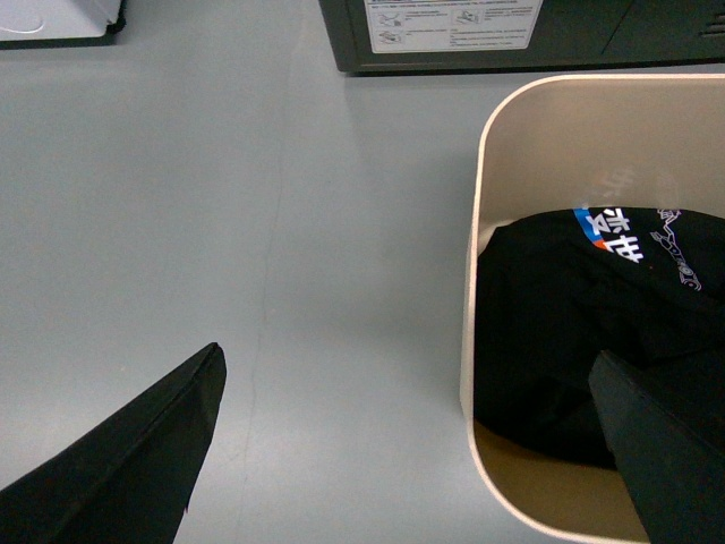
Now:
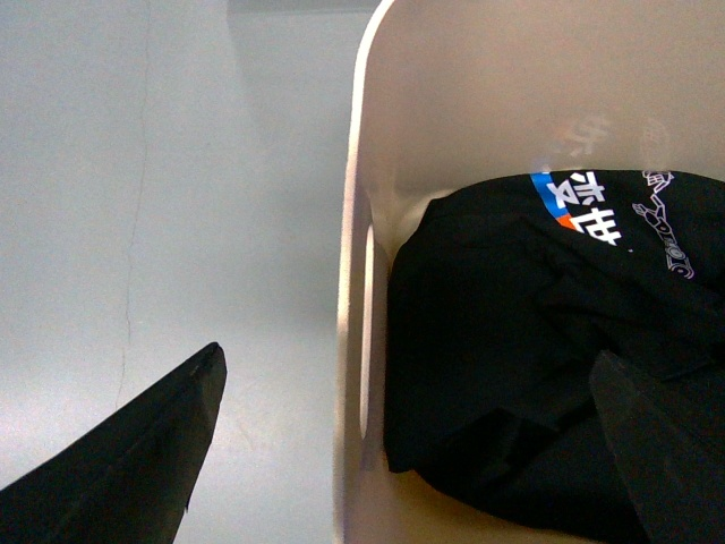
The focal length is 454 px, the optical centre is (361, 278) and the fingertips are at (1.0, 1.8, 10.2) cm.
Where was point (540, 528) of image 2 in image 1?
[575, 462]
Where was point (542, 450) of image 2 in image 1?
[580, 405]
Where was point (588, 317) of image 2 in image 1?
[616, 313]
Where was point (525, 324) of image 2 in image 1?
[568, 317]
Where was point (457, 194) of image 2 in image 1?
[516, 223]
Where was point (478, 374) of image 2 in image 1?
[533, 351]
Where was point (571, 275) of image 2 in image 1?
[604, 283]
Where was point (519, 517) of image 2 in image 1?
[558, 453]
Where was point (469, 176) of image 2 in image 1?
[527, 210]
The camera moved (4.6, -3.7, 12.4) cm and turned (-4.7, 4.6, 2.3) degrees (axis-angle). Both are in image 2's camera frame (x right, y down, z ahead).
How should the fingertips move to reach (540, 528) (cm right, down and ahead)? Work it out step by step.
Match in image 1: (575, 462)
Lens distortion: small
Without the rotation = (575, 462) rotated by (4.7, -4.6, -2.3) degrees = (533, 407)
Disparity in y = 407 − 528 = -121 px
Pixels from centre = 407 − 278 = 129 px
Depth = (focal length × move down − pixels from centre × move ahead) / disparity = (454 × (-3.7) − 129 × 12.4) / (-121) = (-1679.8 − 1599.6) / (-121) = -3279.4 / (-121) = 27.1 cm
Right of the camera ≈ 10.8 cm
Down from the camera ≈ 15.1 cm
From the fingertips = (right, down, depth) − fingertips = (10.8, 15.1, 27.1) − (1.0, 1.8, 10.2) = (9.8, 13.3, 16.9) cm
Between the fingers? no
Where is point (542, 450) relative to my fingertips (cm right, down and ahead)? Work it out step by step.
Match in image 1: (580, 405)
Lens distortion: small
Without the rotation = (580, 405) rotated by (4.7, -4.6, -2.3) degrees = (537, 354)
Disparity in y = 354 − 450 = -96 px
Pixels from centre = 354 − 278 = 76 px
Depth = (focal length × move down − pixels from centre × move ahead) / disparity = (454 × (-3.7) − 76 × 12.4) / (-96) = (-1679.8 − 942.4) / (-96) = -2622.2 / (-96) = 27.3 cm
Right of the camera = (x − centre x) × depth / focal length = (542 − 361) × 27.3 / 454 = 10.9 cm
Down from the camera = (y − centre y) × depth / focal length = (450 − 278) × 27.3 / 454 = 10.3 cm
From the fingertips = (right, down, depth) − fingertips = (10.9, 10.3, 27.3) − (1.0, 1.8, 10.2) = (9.9, 8.5, 17.1) cm
Between the fingers? no
